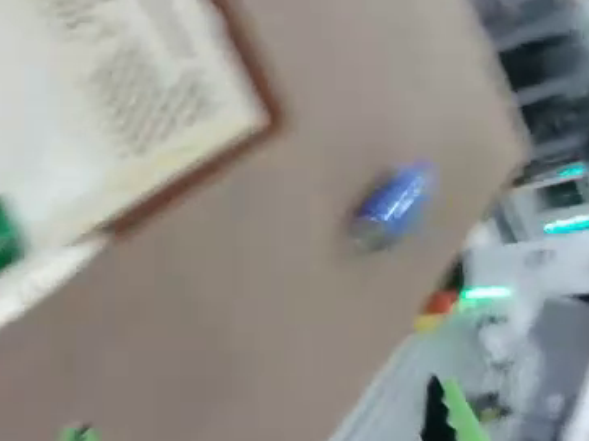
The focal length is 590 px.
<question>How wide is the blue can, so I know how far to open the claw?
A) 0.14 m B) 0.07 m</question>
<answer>B</answer>
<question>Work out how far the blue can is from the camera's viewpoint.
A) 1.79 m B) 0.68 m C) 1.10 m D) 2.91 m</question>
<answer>B</answer>
